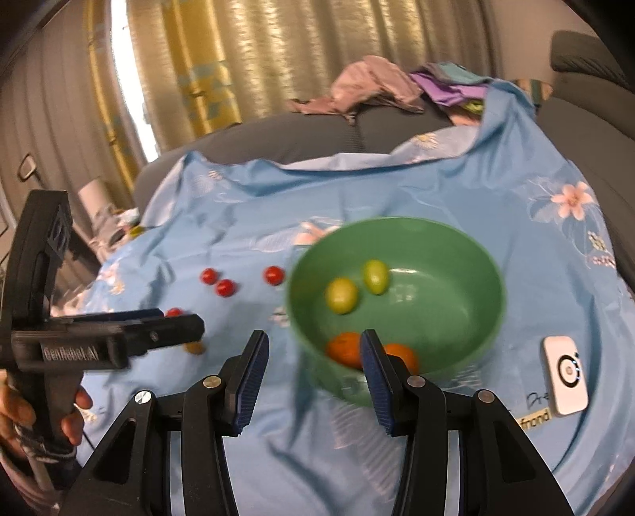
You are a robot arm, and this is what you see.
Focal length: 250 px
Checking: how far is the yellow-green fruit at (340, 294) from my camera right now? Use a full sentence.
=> The yellow-green fruit at (340, 294) appears at a camera distance of 26.8 cm.
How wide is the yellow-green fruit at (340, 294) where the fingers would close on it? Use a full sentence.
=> From the image, the width of the yellow-green fruit at (340, 294) is estimated at 3.7 cm.
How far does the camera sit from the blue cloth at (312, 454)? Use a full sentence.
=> The blue cloth at (312, 454) sits 16.4 cm from the camera.
